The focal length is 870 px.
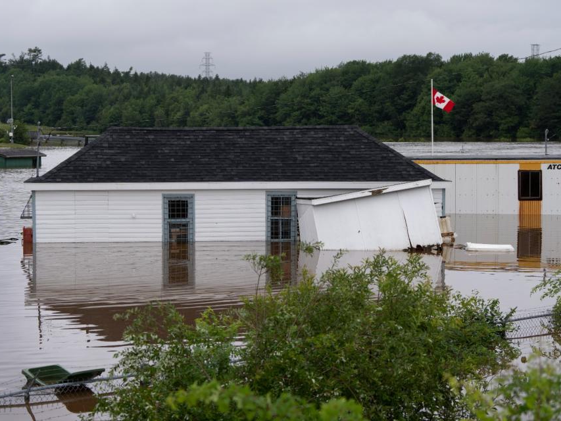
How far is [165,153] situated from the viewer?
3028 cm

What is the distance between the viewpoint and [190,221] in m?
29.2

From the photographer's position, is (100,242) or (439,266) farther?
(100,242)

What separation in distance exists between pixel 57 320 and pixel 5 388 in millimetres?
4701

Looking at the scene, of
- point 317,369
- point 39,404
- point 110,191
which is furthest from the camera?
point 110,191

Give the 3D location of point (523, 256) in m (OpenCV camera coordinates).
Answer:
(7.31, 1.39, 26.23)

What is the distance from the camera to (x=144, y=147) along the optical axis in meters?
30.5

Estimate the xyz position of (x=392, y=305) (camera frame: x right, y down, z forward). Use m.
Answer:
(1.22, 1.04, 9.54)

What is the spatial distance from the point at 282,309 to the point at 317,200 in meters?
17.8

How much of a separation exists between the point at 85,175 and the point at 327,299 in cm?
2086

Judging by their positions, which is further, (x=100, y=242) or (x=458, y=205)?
(x=458, y=205)

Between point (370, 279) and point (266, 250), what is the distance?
57.6 ft

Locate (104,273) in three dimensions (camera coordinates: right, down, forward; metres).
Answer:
(-4.69, 1.67, 23.20)

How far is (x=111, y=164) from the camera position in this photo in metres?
29.3

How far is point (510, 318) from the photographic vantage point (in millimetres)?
16158

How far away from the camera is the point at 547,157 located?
3661 centimetres

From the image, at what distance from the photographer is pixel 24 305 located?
19.1 m

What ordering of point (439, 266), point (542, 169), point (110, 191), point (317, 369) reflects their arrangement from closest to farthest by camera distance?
1. point (317, 369)
2. point (439, 266)
3. point (110, 191)
4. point (542, 169)

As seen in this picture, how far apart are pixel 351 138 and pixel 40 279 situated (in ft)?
43.5

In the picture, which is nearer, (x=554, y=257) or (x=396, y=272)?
(x=396, y=272)

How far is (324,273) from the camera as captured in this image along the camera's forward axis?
965cm

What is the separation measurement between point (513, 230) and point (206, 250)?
12.2 metres

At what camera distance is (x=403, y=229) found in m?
27.6
